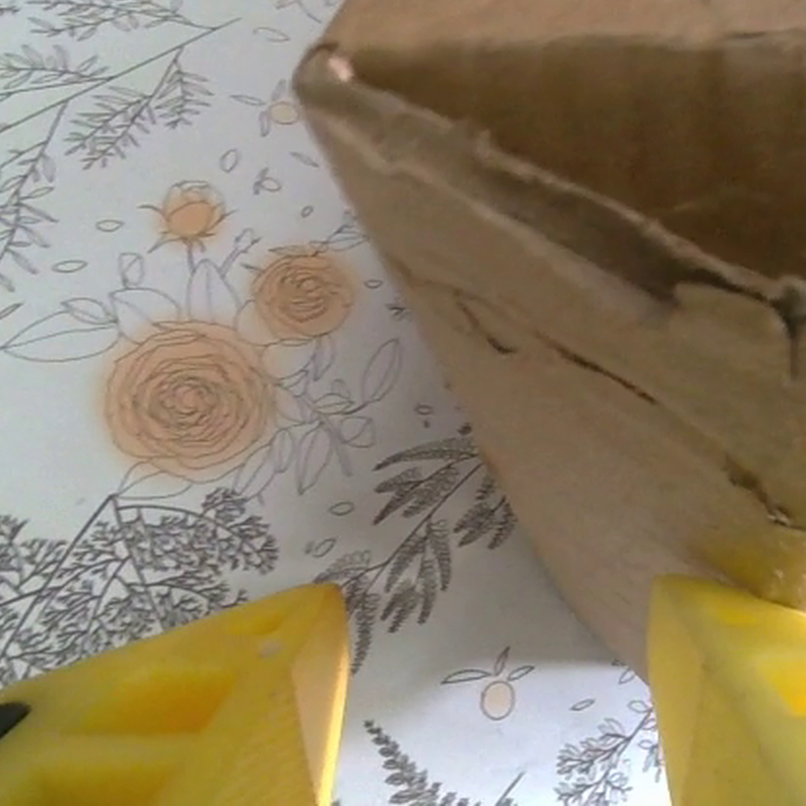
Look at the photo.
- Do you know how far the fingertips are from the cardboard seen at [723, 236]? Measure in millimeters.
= 55
